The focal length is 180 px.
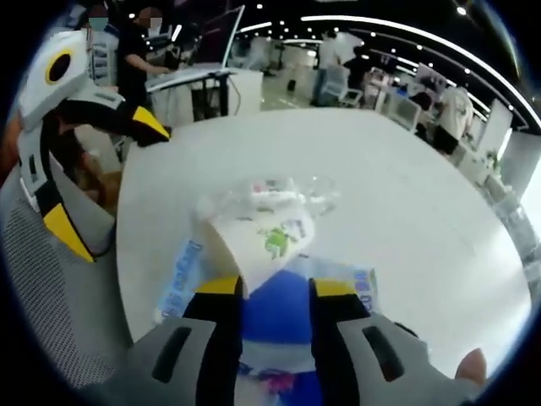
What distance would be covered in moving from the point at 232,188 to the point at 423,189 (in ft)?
1.463

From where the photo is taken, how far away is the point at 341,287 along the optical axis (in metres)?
0.091

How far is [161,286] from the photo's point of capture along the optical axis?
5.90 inches

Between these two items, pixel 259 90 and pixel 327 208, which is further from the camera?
pixel 259 90

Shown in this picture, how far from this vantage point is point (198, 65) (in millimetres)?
537

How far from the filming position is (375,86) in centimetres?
248.4

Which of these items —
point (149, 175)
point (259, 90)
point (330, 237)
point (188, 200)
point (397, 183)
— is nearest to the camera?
point (330, 237)

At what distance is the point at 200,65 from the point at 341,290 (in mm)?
792

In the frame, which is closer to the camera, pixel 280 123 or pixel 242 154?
pixel 242 154

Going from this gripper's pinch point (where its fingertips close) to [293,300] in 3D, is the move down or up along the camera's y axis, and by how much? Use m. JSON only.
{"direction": "down", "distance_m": 0.037}

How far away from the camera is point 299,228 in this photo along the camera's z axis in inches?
5.76

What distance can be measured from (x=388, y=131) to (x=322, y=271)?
0.714 metres

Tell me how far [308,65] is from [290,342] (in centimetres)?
522.2

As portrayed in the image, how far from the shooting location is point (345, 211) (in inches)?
10.12

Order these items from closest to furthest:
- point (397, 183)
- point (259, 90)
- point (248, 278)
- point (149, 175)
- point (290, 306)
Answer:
point (248, 278), point (290, 306), point (149, 175), point (397, 183), point (259, 90)

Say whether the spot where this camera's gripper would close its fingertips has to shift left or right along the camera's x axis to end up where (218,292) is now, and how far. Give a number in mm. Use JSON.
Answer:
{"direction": "left", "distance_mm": 42}

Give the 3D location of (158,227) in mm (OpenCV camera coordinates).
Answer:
(-154, 38, 202)

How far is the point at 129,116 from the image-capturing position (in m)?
0.114

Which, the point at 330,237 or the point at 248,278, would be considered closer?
the point at 248,278

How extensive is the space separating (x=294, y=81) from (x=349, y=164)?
4773 mm

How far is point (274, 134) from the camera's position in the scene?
0.417 m

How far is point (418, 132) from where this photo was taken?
1.651m

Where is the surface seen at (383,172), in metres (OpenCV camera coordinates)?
(0.250, -0.061, 0.353)

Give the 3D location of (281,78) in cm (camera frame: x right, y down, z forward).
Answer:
(19.7, -340.2, 421.5)

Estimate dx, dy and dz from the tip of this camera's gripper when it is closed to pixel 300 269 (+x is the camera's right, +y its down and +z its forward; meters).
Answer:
(0.015, 0.015, 0.042)

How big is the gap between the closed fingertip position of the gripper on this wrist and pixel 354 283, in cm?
8.1

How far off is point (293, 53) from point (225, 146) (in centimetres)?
505.4
